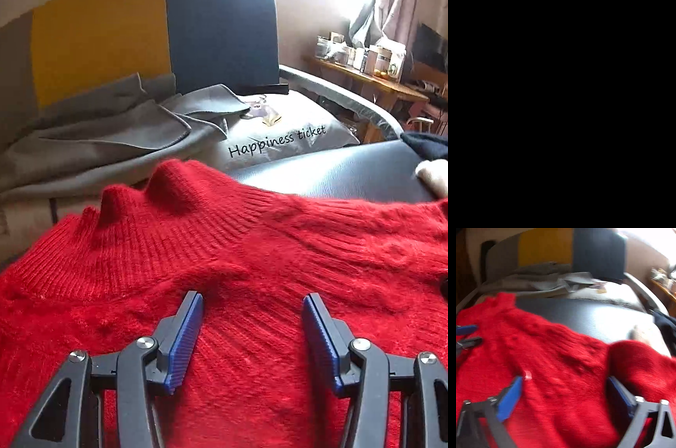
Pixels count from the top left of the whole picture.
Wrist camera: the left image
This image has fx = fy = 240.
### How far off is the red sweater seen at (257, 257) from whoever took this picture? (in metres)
0.141 m

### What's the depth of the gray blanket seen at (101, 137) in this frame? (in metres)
0.423 m

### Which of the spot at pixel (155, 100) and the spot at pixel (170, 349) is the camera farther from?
the spot at pixel (155, 100)

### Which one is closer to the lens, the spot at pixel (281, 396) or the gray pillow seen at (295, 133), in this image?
the spot at pixel (281, 396)

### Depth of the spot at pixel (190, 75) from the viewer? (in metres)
0.568 m

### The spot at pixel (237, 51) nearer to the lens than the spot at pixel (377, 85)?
yep

